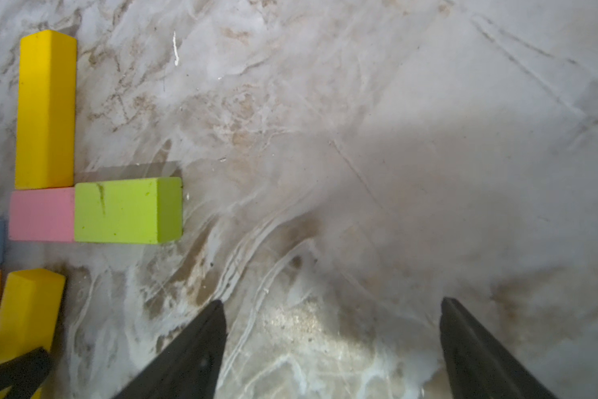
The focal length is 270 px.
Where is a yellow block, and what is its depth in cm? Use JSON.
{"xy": [48, 49], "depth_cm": 16.3}
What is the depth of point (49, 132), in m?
0.16
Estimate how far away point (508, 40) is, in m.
0.10
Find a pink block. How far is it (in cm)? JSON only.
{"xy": [40, 208], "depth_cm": 15.6}
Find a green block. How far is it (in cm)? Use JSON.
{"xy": [124, 210], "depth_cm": 13.6}
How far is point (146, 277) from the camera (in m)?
0.15
